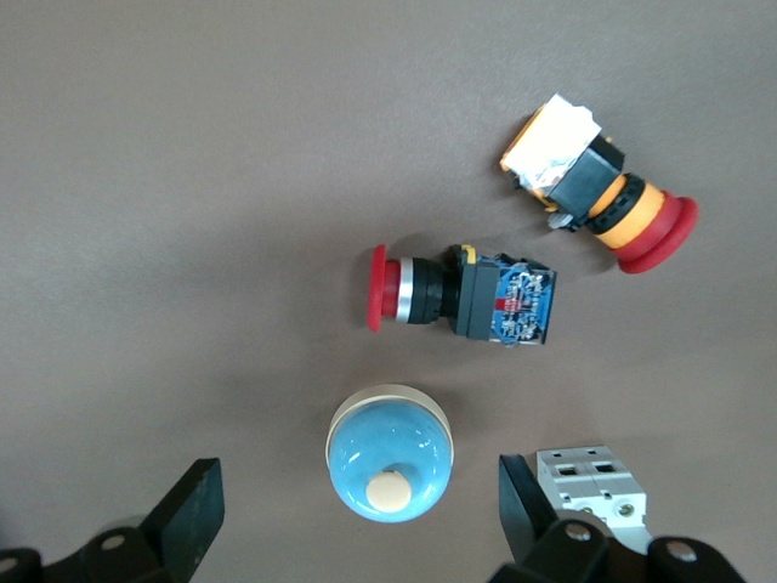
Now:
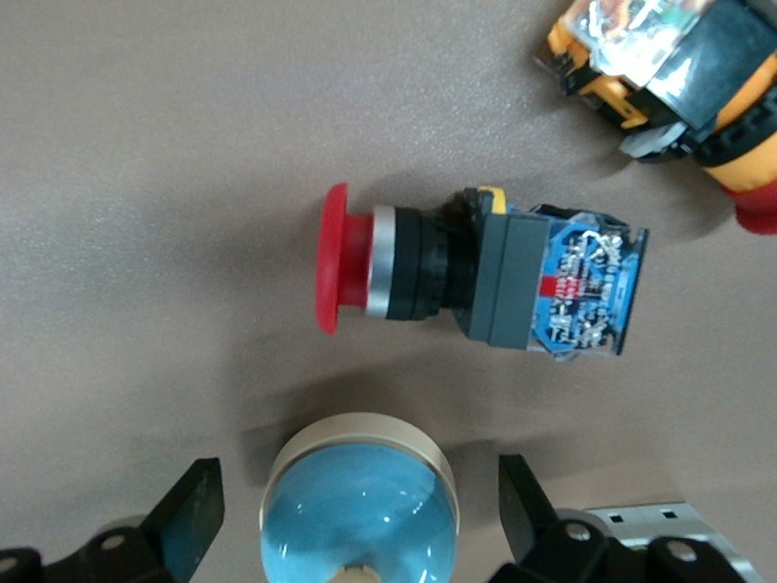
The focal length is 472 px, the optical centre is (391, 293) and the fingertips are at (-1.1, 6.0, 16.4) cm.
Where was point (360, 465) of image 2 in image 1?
[391, 414]
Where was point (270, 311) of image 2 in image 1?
[334, 318]
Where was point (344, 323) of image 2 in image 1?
[383, 326]
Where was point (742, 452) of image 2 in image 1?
[638, 411]
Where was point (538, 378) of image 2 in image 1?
[497, 358]
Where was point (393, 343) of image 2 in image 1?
[411, 338]
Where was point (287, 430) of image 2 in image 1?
[342, 395]
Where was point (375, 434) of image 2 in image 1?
[400, 396]
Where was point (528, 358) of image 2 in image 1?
[490, 346]
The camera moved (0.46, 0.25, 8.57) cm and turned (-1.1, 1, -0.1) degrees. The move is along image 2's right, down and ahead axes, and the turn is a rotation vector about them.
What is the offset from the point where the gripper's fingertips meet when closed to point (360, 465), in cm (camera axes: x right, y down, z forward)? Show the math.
Match in image 1: (391, 414)
Lens distortion: small
Without the rotation = (391, 414) rotated by (1.1, -1, 0.1) degrees = (383, 404)
Parallax in y = 404 - 465 = -61 px
Pixels from centre = 404 - 293 = 111 px
Depth = (focal length × move down - pixels from centre × move ahead) / parallax = (472 × 0.25 - 111 × 8.57) / (-61) = (118 - 951.27) / (-61) = -833.27 / (-61) = 13.7 cm
Right of the camera = (x - centre x) × depth / focal length = (360 - 391) × 13.7 / 472 = -0.9 cm
Down from the camera = (y - centre y) × depth / focal length = (465 - 293) × 13.7 / 472 = 5.0 cm
Offset = (right, down, depth) - fingertips = (-0.9, 5.0, 13.7) - (-1.1, 6.0, 16.4) = (0.2, -1.0, -2.7) cm
Between the fingers? maybe
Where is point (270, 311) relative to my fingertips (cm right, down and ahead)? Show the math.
Match in image 1: (334, 318)
Lens distortion: small
Without the rotation = (334, 318) rotated by (1.1, -1, 0.1) degrees = (326, 309)
Parallax in x = 326 - 270 = 56 px
Pixels from centre = 326 - 391 = -65 px
Depth = (focal length × move right - pixels from centre × move ahead) / parallax = (472 × 0.46 - (-65) × 8.57) / 56 = (217.12 - (-557.05)) / 56 = 774.17 / 56 = 13.8 cm
Right of the camera = (x - centre x) × depth / focal length = (270 - 391) × 13.8 / 472 = -3.5 cm
Down from the camera = (y - centre y) × depth / focal length = (311 - 293) × 13.8 / 472 = 0.5 cm
Offset = (right, down, depth) - fingertips = (-3.5, 0.5, 13.8) - (-1.1, 6.0, 16.4) = (-2.4, -5.5, -2.6) cm
Between the fingers? no
